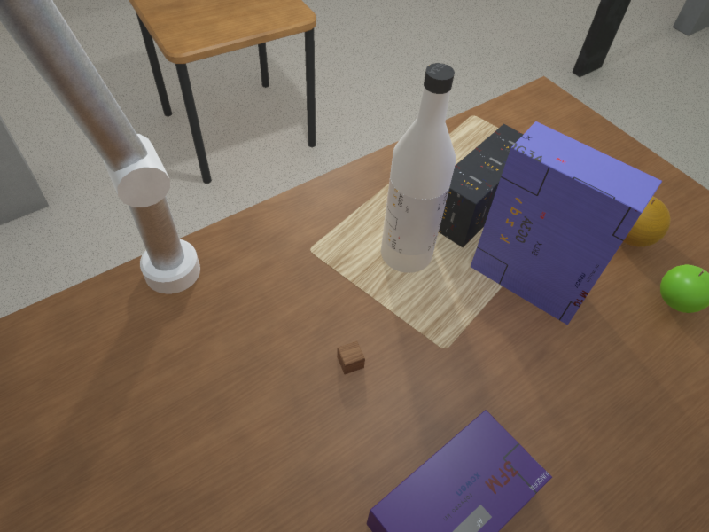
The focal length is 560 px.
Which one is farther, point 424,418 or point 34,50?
point 424,418

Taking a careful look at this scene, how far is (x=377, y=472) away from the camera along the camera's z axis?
632mm

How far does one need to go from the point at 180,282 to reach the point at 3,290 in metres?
1.071

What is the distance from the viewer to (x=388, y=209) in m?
0.735

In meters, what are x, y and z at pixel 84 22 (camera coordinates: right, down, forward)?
(-1.124, -1.014, 2.344)

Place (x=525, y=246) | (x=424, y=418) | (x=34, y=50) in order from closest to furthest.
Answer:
1. (x=34, y=50)
2. (x=424, y=418)
3. (x=525, y=246)

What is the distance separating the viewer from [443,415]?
26.60 inches

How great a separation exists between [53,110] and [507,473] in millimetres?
2024

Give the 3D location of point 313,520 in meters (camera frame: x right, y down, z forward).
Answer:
(-0.044, 0.270, 0.599)

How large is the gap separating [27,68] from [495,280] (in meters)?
2.114

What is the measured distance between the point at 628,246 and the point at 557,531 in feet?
1.466

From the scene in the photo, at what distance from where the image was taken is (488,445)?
595 mm

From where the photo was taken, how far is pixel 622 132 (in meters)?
1.014

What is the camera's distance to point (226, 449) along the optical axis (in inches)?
25.18

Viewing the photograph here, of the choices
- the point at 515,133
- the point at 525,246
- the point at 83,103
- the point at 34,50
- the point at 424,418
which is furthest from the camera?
the point at 515,133

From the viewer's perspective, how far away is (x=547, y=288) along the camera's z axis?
0.739 metres

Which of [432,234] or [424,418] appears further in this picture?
[432,234]

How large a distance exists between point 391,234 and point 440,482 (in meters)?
0.324

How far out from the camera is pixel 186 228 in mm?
1694

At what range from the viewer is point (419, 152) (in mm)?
641

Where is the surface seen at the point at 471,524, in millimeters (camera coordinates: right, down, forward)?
(114, 251, 547)

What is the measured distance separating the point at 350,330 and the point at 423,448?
0.177 m

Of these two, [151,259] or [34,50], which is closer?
[34,50]
